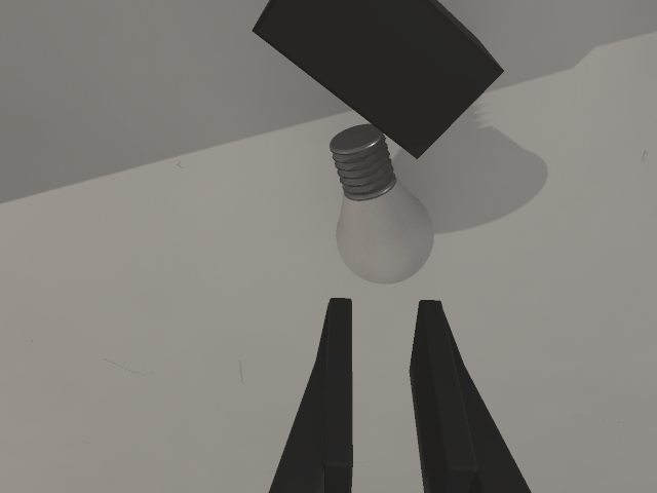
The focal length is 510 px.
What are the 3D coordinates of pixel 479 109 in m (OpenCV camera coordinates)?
(0.048, -0.043, 0.160)

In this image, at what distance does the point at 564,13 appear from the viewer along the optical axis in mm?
143

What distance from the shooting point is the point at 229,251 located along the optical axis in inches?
7.68

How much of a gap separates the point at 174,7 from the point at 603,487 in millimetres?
322

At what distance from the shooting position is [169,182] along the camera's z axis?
17.8cm

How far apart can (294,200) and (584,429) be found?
7.68 inches

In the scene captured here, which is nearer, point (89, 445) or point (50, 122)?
point (50, 122)

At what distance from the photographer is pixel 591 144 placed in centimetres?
16.6

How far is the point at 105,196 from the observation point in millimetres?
182

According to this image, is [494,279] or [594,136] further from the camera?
[494,279]

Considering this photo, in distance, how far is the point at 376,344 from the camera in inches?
8.82

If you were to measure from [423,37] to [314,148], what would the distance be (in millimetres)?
60

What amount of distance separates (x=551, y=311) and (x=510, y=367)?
36 mm

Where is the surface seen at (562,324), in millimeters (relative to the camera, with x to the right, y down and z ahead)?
(98, 33, 214)

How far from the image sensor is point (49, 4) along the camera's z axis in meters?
0.14

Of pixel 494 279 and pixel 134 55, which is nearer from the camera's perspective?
pixel 134 55

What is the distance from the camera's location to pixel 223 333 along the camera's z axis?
8.73 inches
